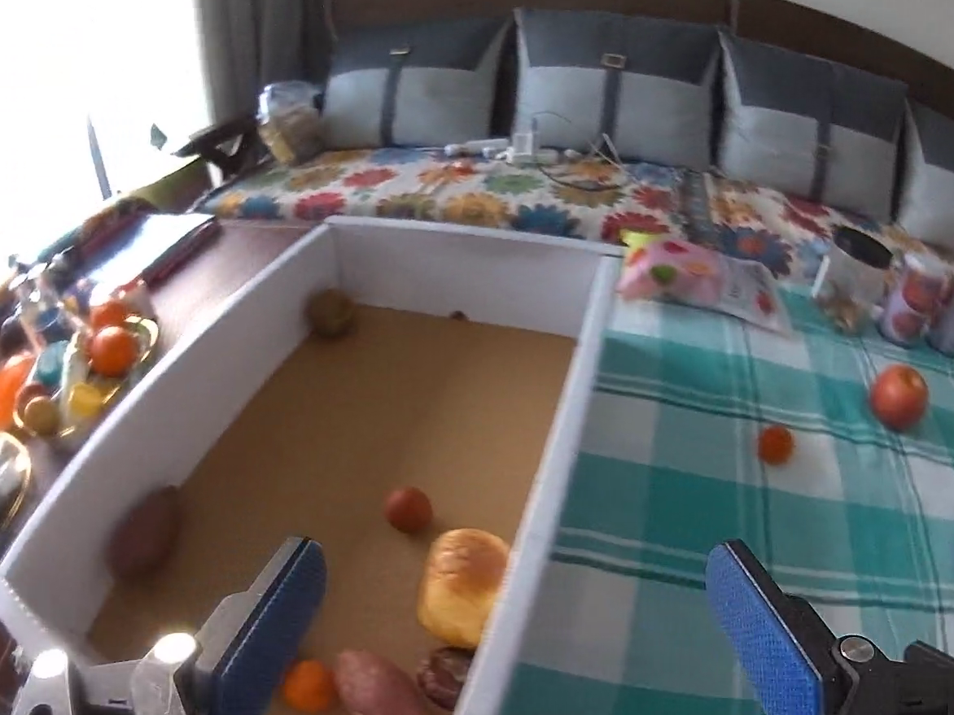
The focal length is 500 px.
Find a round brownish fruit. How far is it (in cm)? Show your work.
Pixel: (408, 509)
Opposite edges: (391, 492), (426, 527)
Span in pixels = √((426 - 391)² + (527 - 492)²) = 49 px
Real span ≈ 3.4 cm
Distance from the camera = focal length · real span / span in pixels = 500 · 3.4 / 49 = 34.7 cm
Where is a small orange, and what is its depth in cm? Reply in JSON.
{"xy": [308, 689], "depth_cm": 23.2}
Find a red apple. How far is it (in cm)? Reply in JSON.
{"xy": [901, 395], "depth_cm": 39.2}
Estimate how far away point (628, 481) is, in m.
0.376
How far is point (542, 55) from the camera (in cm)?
112.3
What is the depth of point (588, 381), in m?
0.306
